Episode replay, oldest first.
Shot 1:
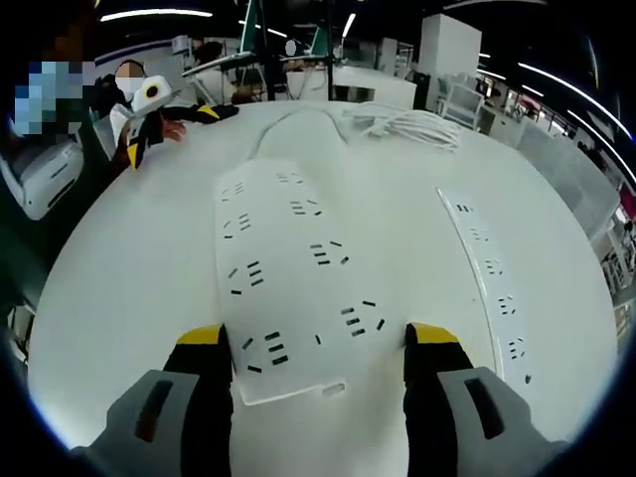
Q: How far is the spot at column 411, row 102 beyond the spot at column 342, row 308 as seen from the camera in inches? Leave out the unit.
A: 56.1
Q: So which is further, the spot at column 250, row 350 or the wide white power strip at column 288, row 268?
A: wide white power strip at column 288, row 268
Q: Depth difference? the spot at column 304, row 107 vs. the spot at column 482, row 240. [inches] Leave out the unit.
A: 11.2
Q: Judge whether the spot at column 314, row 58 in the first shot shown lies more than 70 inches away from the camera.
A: no
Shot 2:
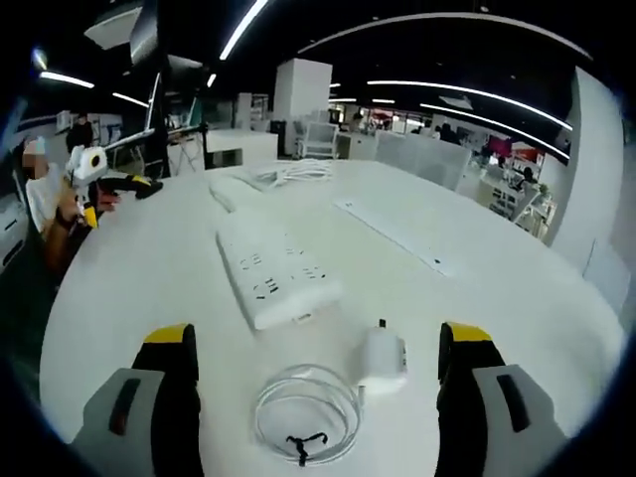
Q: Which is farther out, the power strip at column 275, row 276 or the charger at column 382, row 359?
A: power strip
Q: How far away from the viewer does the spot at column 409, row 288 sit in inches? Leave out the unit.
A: 9.4
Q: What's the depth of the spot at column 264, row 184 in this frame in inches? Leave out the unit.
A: 20.5
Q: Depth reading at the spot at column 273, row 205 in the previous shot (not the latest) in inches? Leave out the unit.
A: 6.4
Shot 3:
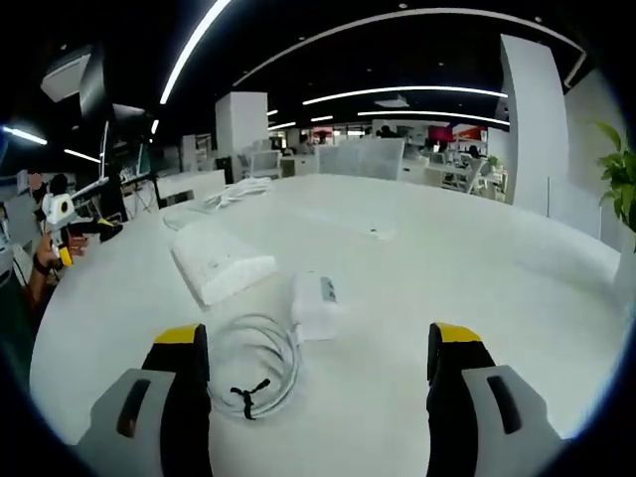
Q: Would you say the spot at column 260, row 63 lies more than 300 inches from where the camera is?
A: no
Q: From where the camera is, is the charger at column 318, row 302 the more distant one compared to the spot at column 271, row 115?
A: no
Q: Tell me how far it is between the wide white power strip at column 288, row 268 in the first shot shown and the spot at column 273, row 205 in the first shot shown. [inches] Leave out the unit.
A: 2.4
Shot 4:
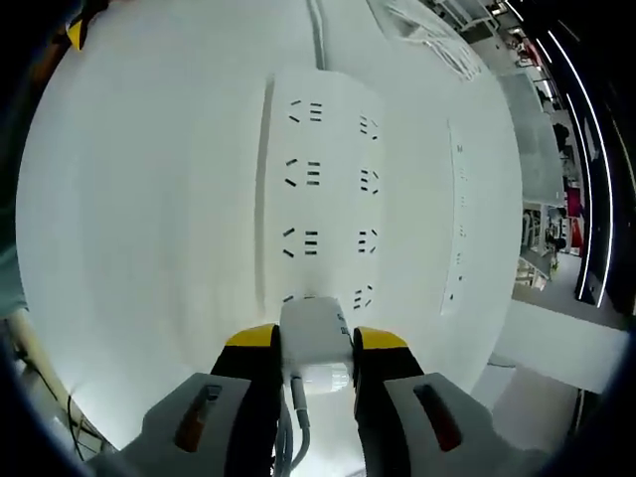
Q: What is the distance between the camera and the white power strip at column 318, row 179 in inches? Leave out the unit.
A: 5.2
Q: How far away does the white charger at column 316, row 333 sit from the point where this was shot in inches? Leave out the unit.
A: 3.8
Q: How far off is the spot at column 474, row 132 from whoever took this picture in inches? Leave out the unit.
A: 10.7
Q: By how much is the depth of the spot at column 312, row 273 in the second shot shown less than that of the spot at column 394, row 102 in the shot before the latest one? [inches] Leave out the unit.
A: 150.7
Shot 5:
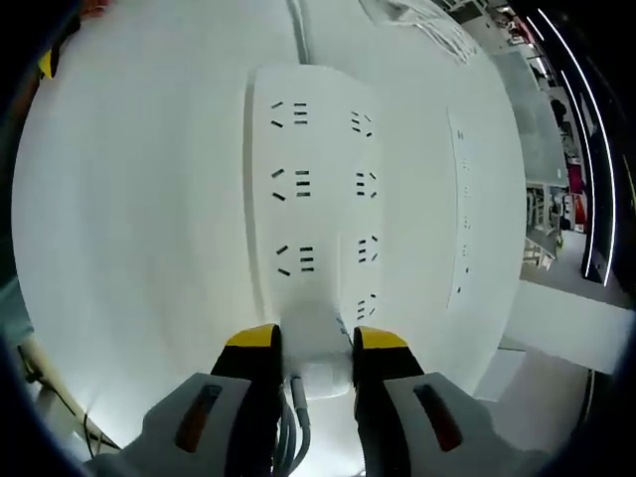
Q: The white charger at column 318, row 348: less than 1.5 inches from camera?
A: no
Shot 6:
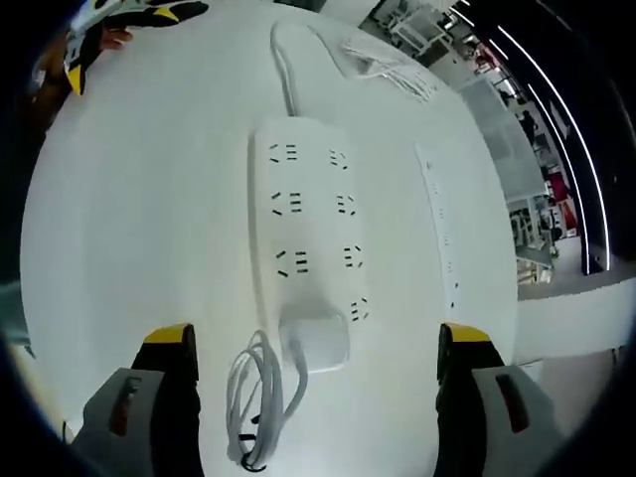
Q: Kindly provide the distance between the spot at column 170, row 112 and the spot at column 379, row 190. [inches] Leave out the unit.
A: 9.9
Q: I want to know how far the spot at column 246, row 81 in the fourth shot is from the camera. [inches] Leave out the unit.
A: 5.0
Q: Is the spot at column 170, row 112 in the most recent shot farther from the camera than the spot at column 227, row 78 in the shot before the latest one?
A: yes
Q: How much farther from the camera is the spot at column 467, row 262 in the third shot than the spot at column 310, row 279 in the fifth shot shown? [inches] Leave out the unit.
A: 4.2
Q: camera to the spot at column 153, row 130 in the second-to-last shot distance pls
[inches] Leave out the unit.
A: 3.9
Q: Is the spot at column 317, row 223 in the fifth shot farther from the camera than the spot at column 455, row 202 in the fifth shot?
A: no
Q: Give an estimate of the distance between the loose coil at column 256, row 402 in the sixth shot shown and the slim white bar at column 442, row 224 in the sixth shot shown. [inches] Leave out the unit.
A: 13.2
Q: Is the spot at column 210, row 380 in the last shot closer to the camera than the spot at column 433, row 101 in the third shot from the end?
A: yes
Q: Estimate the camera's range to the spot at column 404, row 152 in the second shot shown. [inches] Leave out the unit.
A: 42.6
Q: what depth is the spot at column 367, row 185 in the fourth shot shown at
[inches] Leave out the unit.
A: 5.8
